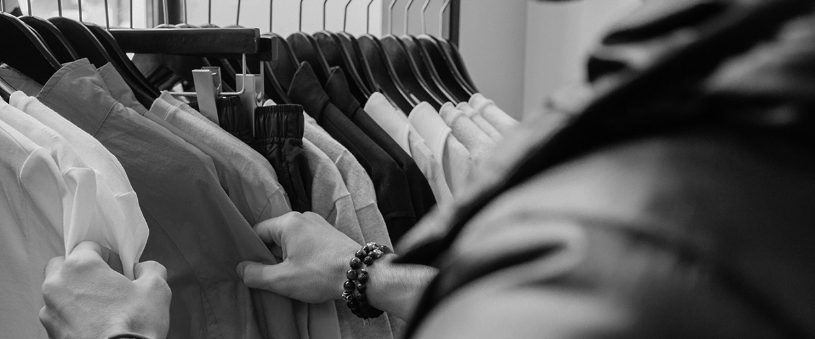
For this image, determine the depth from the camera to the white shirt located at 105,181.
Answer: Around 1.19 m.
